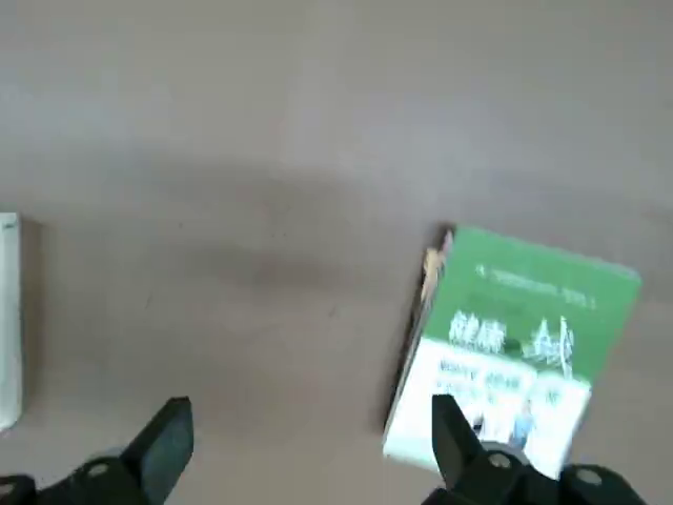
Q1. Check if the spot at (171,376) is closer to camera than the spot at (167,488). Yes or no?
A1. No.

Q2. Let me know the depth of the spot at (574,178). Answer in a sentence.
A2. The picture puts the spot at (574,178) at a depth of 39.1 centimetres.

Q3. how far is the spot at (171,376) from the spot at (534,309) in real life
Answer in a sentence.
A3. The distance of the spot at (534,309) from the spot at (171,376) is about 38.3 centimetres.

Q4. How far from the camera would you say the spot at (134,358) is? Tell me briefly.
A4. The camera depth at the spot at (134,358) is 44.8 centimetres.

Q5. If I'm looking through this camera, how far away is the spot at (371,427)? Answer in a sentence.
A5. The estimated depth of the spot at (371,427) from the camera is 45.0 centimetres.

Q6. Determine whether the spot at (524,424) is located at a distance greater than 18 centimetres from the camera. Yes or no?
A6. Yes.

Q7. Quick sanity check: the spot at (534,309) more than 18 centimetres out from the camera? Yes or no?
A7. Yes.

